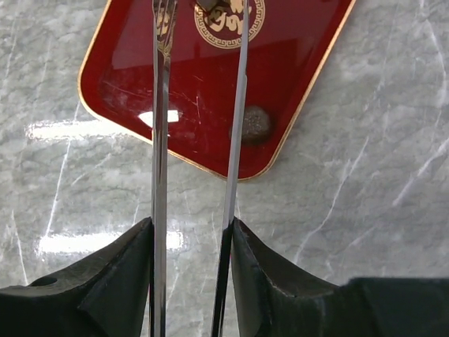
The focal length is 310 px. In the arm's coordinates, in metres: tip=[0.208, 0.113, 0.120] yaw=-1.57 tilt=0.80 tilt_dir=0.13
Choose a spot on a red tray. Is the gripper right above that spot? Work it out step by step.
Red tray: pixel (293, 33)
Where the gripper would land: (216, 198)
Gap right in the picture ≈ 0.061 m
Gap up in the picture ≈ 0.130 m
Picture right, in the arm's axes = (cos(yaw), sin(yaw)) = (cos(-1.57), sin(-1.57)) = (0.001, -1.000)
Picture up, in the arm's axes = (-sin(yaw), cos(yaw)) = (1.000, 0.001)
Move = gap right · picture right + gap up · picture up = 0.061 · (0.001, -1.000) + 0.130 · (1.000, 0.001) = (0.130, -0.061) m
New position = tip + move = (0.208, 0.113) + (0.130, -0.061) = (0.338, 0.052) m
Distance to move = √(0.130² + (-0.061)²) = 0.144 m
Lined up (within 0.02 m)? 0.144 ≥ 0.02, so no
